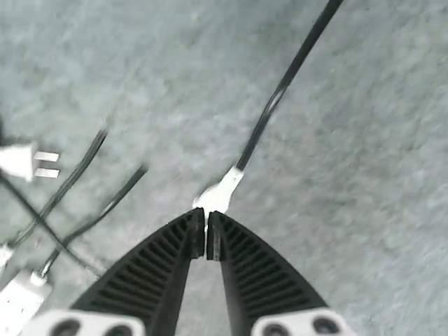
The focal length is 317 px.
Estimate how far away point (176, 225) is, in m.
0.12
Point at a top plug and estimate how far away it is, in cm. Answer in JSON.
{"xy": [28, 162], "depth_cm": 22.8}
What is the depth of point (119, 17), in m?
0.19
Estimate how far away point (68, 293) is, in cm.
26.9
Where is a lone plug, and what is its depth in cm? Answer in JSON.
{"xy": [219, 194], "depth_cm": 22.9}
